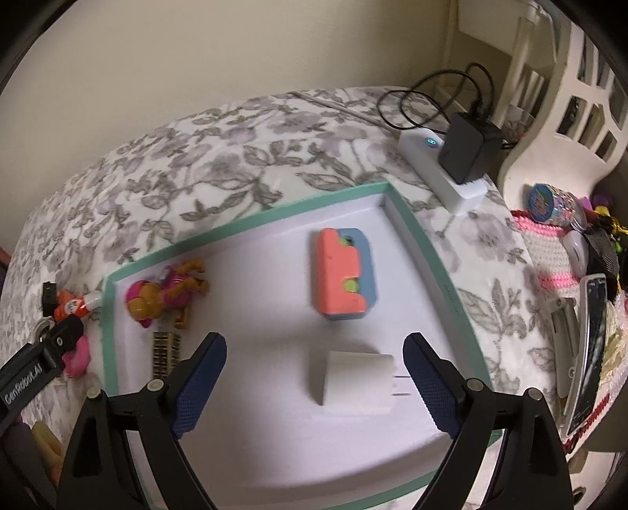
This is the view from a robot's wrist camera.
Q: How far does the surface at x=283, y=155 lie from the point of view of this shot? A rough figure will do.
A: 261 mm
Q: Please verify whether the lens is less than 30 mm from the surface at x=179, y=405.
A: no
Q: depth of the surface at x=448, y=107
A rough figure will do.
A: 328 mm
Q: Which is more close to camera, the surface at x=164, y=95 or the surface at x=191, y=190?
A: the surface at x=191, y=190
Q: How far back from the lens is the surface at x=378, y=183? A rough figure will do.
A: 195 mm
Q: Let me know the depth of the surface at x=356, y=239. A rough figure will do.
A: 183 mm
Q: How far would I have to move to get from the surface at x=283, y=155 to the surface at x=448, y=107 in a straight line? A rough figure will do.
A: 349 mm
